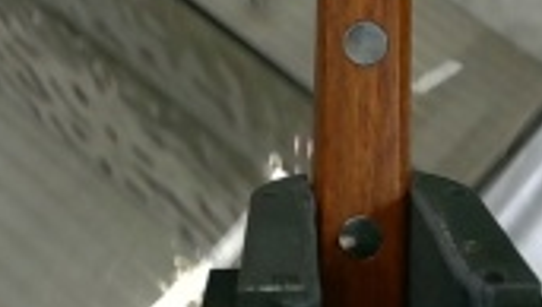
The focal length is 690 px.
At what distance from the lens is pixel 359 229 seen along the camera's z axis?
8.9 cm

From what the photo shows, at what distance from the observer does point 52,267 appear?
0.24 metres

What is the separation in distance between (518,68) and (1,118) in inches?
8.75

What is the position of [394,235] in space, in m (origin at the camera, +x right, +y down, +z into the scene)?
(0.016, 0.011, 0.090)

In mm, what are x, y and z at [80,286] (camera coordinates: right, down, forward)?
(-64, 45, 234)

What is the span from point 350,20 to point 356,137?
0.01 m

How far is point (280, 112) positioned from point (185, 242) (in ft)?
0.23

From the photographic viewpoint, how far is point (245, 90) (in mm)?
211

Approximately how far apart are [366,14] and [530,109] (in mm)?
235

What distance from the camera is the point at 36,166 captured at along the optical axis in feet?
0.85

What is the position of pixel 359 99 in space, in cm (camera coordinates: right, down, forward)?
(1.2, -0.7, 8.9)

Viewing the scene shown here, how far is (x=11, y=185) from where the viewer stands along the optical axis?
25.3 cm

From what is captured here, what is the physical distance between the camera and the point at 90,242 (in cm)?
24.3

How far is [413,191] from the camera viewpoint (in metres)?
0.09

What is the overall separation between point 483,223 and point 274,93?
0.12 m

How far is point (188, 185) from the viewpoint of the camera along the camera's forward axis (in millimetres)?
254

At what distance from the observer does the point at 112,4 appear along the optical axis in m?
0.24
